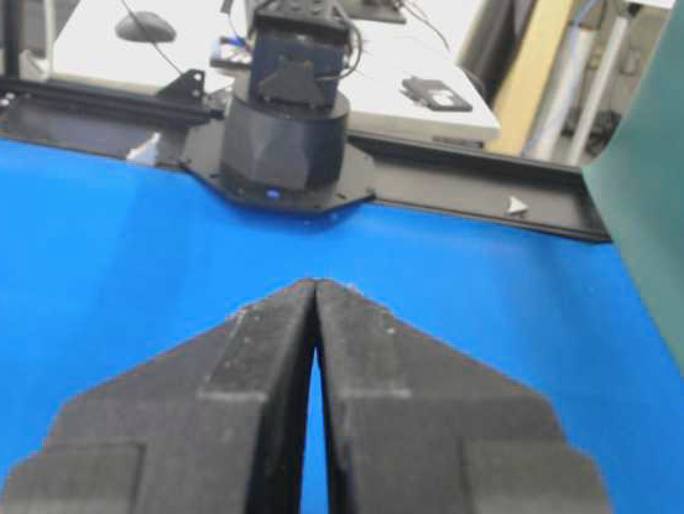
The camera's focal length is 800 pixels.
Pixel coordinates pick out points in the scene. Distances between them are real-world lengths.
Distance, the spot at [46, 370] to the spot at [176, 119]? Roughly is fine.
That's roughly 45 centimetres.
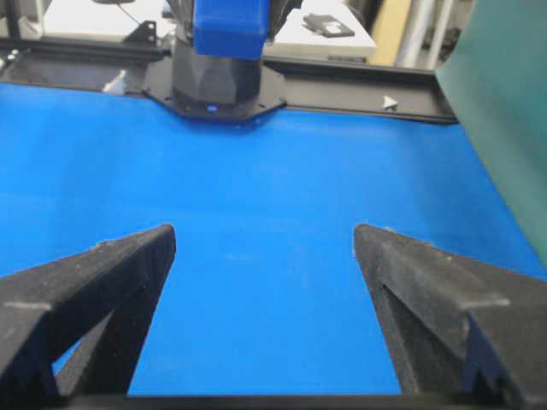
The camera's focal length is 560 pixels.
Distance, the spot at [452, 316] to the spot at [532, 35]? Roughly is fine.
That's roughly 70 centimetres.
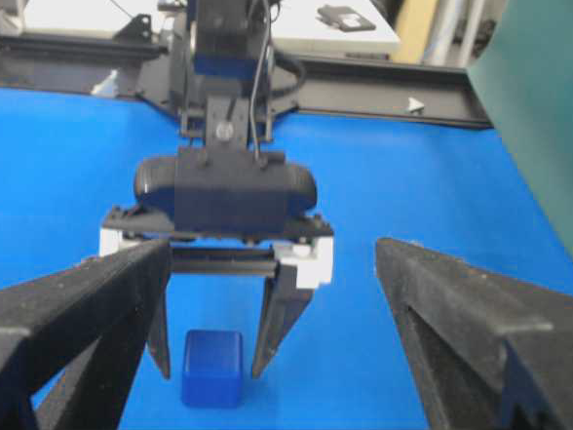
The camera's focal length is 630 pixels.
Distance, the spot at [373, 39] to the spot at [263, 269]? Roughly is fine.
That's roughly 90 centimetres.
